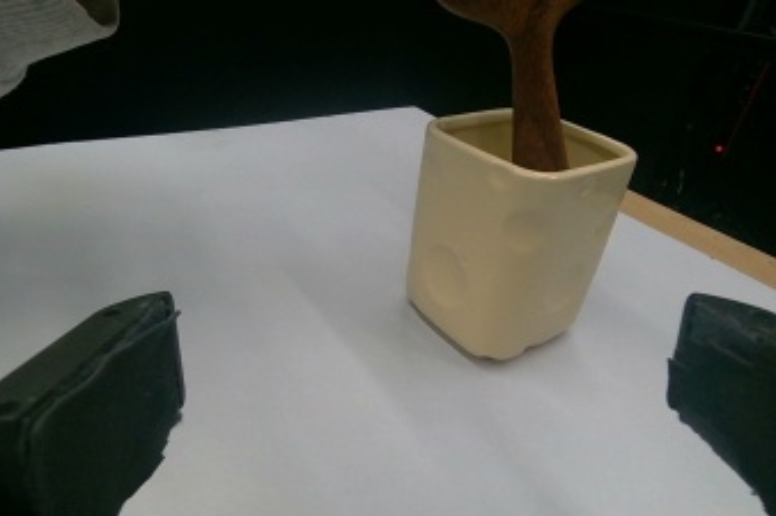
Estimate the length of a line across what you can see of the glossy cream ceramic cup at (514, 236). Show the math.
True size ≈ 9.6 cm
Edges: (416, 201), (595, 265)
Apparent size = √((595 − 416)² + (265 − 201)²) = 190 px
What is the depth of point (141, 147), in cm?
45.7
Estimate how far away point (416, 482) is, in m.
0.202
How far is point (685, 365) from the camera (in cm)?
8.1
